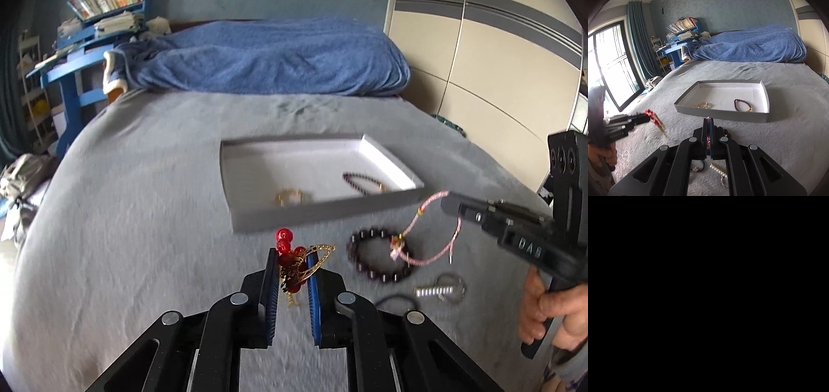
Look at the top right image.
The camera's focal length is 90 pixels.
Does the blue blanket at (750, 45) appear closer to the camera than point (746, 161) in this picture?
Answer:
no
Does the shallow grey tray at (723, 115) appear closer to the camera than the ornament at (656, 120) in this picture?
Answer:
no
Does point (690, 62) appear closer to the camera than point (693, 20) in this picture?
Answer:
yes
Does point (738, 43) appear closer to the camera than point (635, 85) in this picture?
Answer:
yes
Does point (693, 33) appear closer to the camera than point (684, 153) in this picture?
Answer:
no
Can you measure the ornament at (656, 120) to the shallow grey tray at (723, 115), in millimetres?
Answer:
around 172 millimetres
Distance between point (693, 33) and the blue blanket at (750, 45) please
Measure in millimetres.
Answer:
around 871 millimetres
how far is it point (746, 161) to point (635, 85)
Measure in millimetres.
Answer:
around 2352 millimetres
